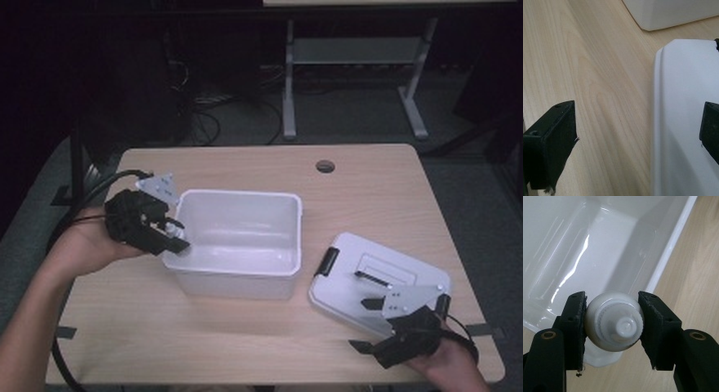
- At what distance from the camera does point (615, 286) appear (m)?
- 0.297m.
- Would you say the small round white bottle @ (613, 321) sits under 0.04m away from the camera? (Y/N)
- N.
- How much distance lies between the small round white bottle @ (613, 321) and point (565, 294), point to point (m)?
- 0.226m.
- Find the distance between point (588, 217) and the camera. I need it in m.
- 0.317m.
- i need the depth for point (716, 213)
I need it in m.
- 0.339m.
